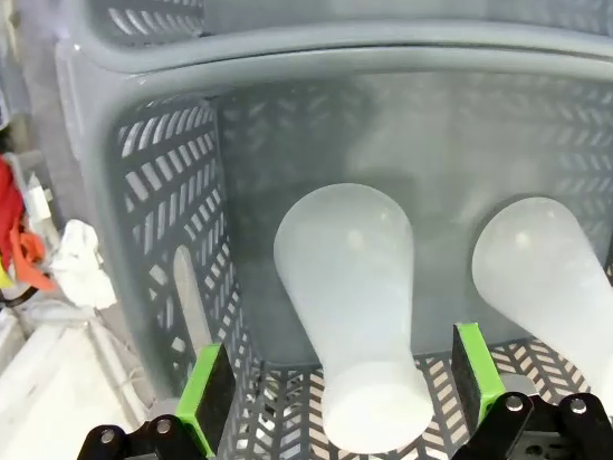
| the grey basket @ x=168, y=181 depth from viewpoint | 158 mm |
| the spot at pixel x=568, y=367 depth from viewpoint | 251 mm |
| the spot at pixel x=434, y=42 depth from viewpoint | 95 mm |
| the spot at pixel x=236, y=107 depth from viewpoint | 220 mm |
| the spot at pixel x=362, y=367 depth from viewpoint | 128 mm |
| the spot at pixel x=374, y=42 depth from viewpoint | 95 mm |
